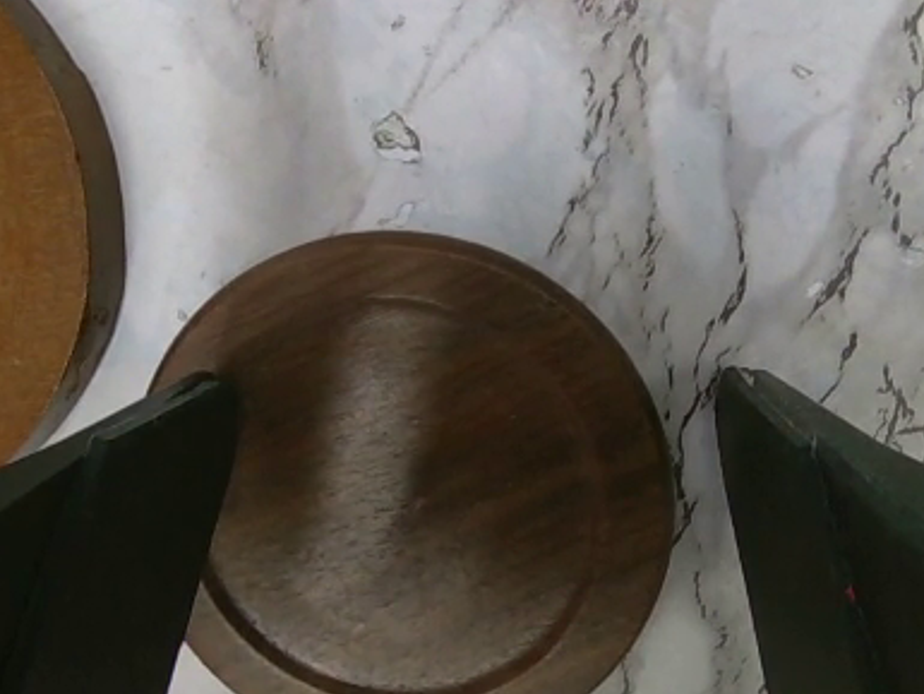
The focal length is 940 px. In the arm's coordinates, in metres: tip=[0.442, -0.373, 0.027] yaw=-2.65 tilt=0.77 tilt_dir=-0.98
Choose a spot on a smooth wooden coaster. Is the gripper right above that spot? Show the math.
Smooth wooden coaster: at (438, 563)
Going straight down, the gripper lands at: (472, 391)
Offset right in the image ≈ -0.007 m
Offset up in the image ≈ -0.029 m
Image right, in the arm's axes = (cos(yaw), sin(yaw)) = (cos(-2.65), sin(-2.65)) = (-0.882, -0.472)
Image up, in the arm's axes = (-sin(yaw), cos(yaw)) = (0.472, -0.882)
Move = offset right * image right + offset up * image up = -0.007 * (-0.882, -0.472) + (-0.029) * (0.472, -0.882) = (-0.008, 0.029) m
Goal = tip + move = (0.442, -0.373) + (-0.008, 0.029) = (0.434, -0.344) m
Distance to move = sqrt((-0.008)^2 + 0.029^2) = 0.030 m
Lined up (within 0.02 m)? 0.030 >= 0.02, so no
